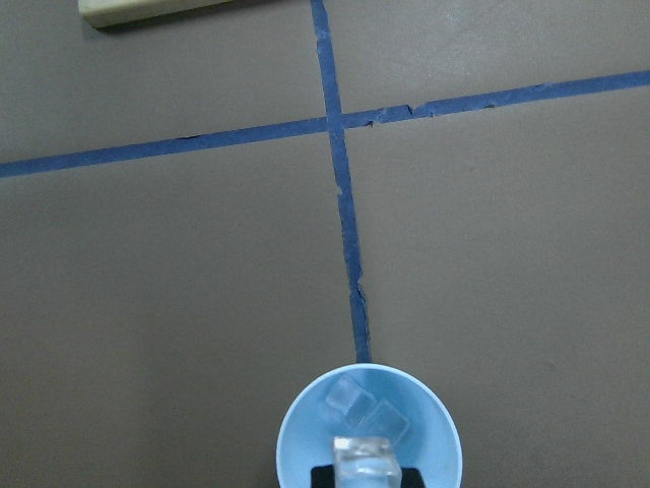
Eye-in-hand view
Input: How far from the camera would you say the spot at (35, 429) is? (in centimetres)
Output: Its depth is about 29.1 cm.
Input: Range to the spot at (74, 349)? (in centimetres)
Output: It's roughly 29.6 cm from the lens.
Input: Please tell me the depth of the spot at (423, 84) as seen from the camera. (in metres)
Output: Close to 0.301 m.
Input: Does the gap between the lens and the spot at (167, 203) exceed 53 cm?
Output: Nope
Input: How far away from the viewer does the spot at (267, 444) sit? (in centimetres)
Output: I'd estimate 28.0 cm.
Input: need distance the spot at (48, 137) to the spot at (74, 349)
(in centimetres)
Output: roughly 14.2 cm
